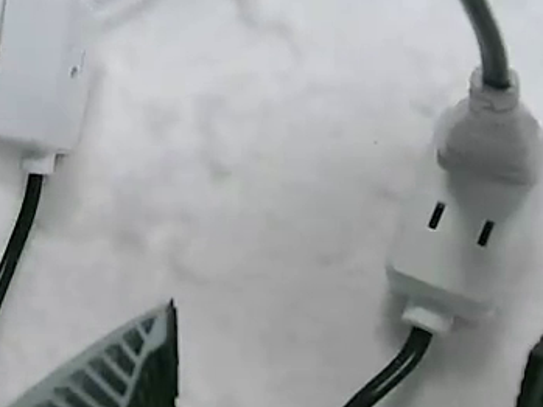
Question: How far apart, point to point, are the white socket block at (445, 249) and the grey plug at (492, 142)?
Answer: around 3 cm

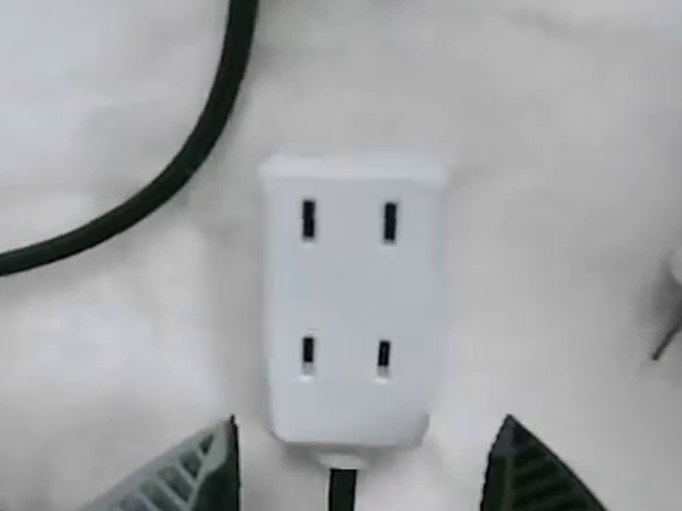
Question: How far apart, point to point, are the white outlet block at (352, 294) and the surface at (298, 148)?
Answer: around 3 cm

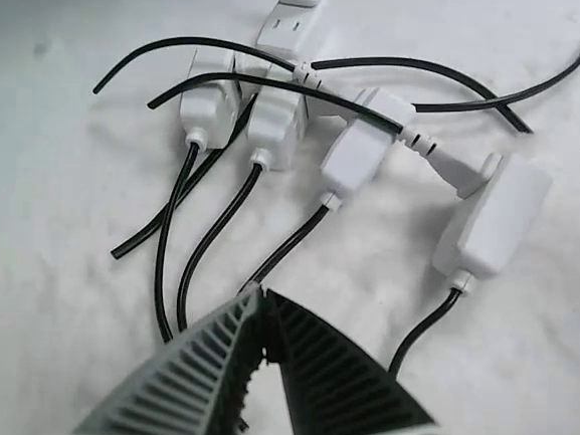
Question: How far apart, point to point, are the outermost plug at (496, 216) and the surface at (46, 246)?
Answer: around 20 cm

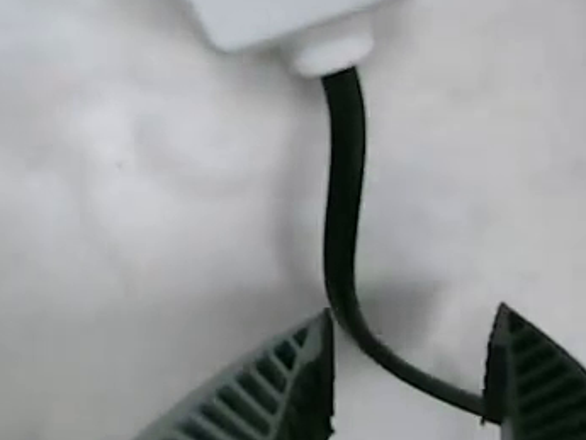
Question: How far apart, point to point, are the surface at (360, 167) and the surface at (233, 38)?
Answer: around 3 cm

